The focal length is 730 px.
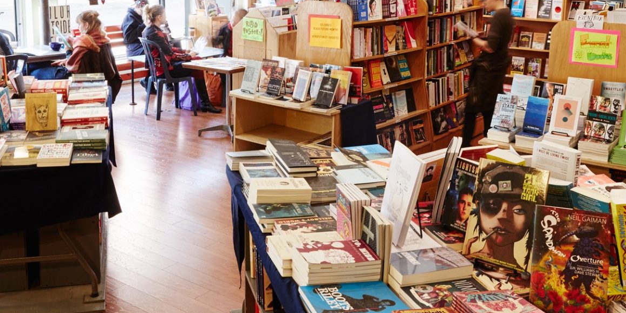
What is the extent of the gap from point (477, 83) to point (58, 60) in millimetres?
4665

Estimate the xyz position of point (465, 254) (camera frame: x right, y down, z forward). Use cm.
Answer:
(55, 35, 264)

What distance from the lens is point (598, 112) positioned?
4.63m

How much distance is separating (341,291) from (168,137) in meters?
5.66

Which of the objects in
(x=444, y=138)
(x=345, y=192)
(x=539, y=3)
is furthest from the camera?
(x=539, y=3)

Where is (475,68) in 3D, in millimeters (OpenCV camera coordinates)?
(1457, -792, 6531)

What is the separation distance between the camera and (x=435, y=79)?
7212mm

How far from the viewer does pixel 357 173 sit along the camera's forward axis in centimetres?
335

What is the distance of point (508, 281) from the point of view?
8.12 feet

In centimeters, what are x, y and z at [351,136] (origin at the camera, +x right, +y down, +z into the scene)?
(30, -16, 560)

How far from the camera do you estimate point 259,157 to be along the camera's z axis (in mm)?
3670

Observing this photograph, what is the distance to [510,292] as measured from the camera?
2.36 metres

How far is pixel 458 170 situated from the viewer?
9.22 ft

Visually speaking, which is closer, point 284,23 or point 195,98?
point 284,23

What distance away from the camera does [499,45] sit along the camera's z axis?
250 inches

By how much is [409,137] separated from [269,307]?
3.89 metres

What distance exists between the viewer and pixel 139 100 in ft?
31.4

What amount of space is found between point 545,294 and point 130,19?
8.25 metres

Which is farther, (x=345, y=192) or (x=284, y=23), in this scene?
(x=284, y=23)

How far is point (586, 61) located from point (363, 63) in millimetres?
1921

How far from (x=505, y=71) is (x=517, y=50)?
2965mm

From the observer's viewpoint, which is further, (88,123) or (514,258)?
(88,123)

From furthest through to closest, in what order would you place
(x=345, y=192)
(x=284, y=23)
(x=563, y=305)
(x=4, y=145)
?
(x=284, y=23) > (x=4, y=145) > (x=345, y=192) > (x=563, y=305)
